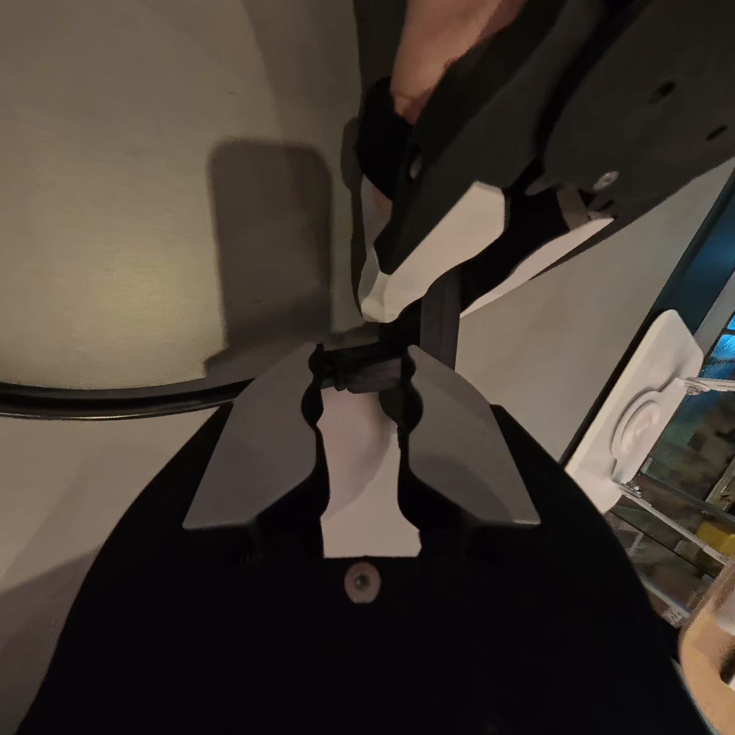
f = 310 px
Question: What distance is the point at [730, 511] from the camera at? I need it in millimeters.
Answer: About 3517 millimeters.

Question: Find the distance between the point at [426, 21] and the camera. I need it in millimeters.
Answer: Approximately 78 millimeters.

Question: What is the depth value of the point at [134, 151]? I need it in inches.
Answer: Close to 4.3 inches.

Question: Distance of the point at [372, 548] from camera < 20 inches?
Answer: Yes

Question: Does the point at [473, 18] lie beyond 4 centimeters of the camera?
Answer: Yes

